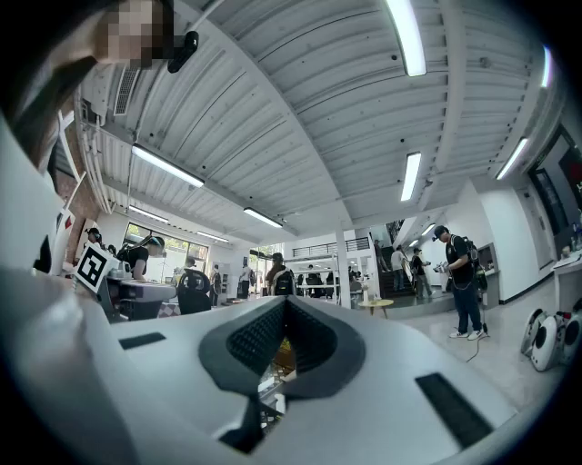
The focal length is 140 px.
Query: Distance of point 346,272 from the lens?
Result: 138 inches
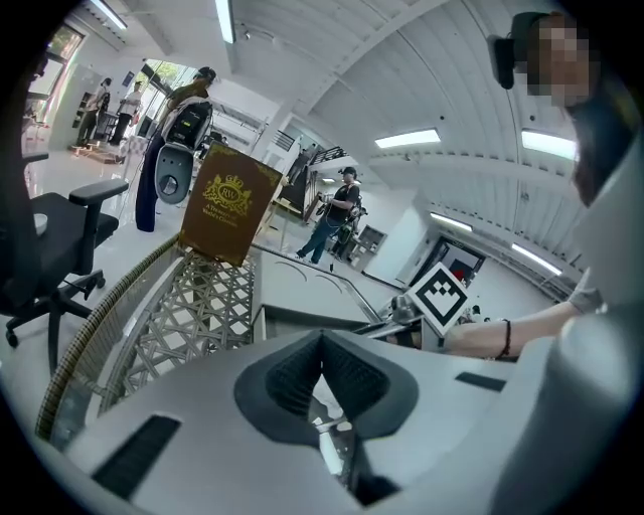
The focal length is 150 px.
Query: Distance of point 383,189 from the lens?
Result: 167 inches
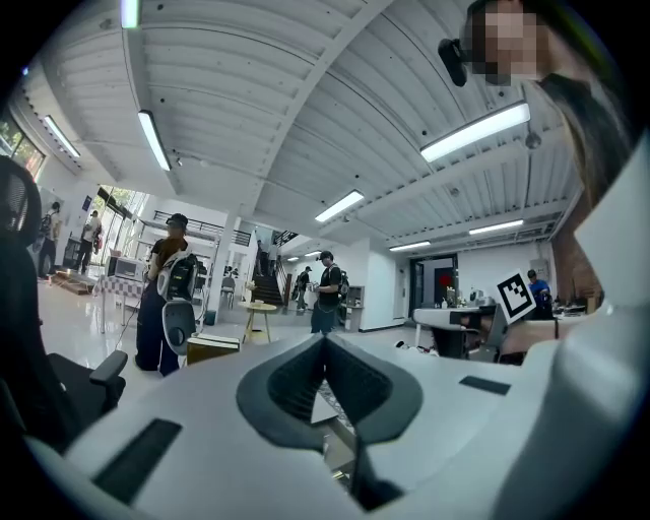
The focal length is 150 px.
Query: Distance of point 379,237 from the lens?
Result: 174 inches
